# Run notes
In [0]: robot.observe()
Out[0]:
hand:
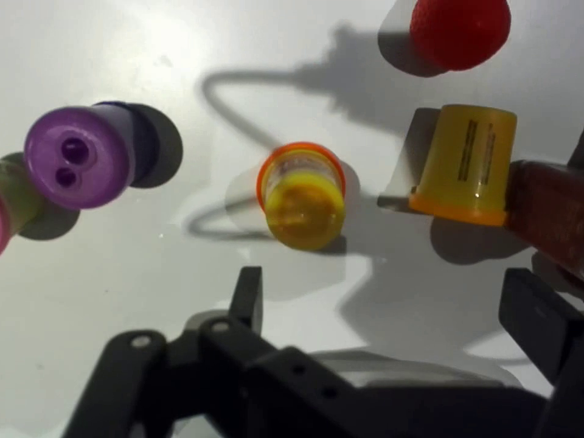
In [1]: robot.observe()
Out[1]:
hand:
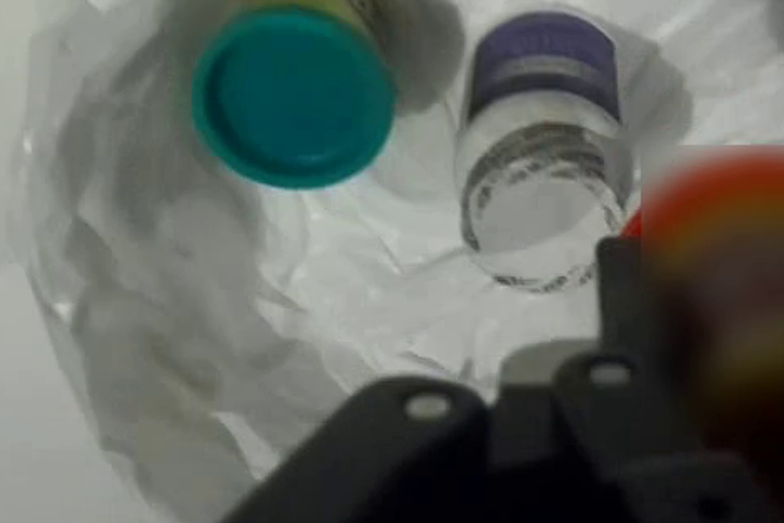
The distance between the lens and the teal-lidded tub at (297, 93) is 12 inches.
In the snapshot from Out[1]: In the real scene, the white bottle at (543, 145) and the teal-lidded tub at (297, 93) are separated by 3 inches, point to point.
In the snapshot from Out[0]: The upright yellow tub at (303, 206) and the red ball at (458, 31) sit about 4 inches from each other.
